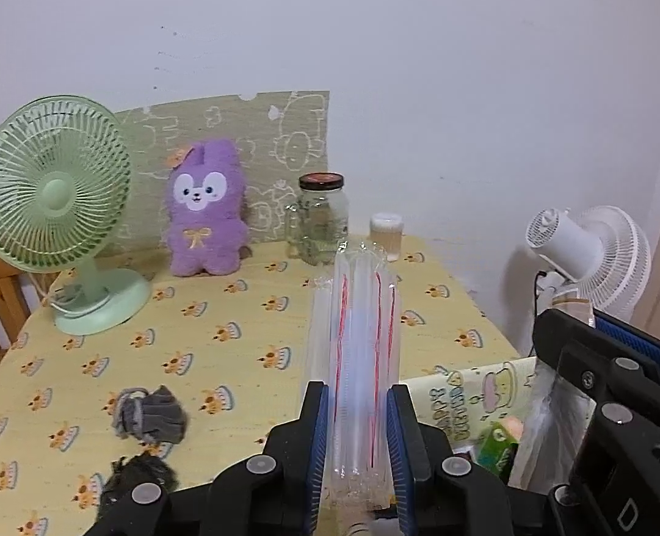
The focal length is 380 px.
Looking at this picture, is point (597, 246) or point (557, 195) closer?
point (597, 246)

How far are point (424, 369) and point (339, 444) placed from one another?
0.983ft

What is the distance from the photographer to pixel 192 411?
0.340m

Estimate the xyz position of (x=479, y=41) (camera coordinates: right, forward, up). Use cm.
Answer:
(28.0, 59.4, 44.9)

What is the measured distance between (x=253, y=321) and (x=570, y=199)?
0.795 metres

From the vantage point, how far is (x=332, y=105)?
62.0 cm

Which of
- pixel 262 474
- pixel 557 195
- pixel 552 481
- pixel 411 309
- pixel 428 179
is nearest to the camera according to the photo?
pixel 262 474

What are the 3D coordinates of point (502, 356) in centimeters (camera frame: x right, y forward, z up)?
(20.4, 40.5, -10.3)

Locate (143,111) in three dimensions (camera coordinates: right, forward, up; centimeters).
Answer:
(-32.7, 55.8, 27.6)

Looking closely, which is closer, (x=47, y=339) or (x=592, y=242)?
(x=47, y=339)

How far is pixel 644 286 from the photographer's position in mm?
536

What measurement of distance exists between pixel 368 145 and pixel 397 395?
616 millimetres

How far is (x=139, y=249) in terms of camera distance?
0.665 metres

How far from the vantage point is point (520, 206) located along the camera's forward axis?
0.772m

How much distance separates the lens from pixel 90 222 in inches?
15.28

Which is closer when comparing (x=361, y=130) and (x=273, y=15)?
(x=273, y=15)

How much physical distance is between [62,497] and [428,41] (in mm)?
831

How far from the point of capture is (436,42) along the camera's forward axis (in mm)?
588

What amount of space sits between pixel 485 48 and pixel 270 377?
69.3 cm

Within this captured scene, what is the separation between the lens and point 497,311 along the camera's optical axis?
0.898m

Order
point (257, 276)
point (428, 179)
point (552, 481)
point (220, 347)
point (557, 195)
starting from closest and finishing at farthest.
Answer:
1. point (552, 481)
2. point (220, 347)
3. point (257, 276)
4. point (428, 179)
5. point (557, 195)

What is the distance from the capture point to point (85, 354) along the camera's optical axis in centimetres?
41.0

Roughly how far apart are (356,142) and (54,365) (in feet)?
1.977
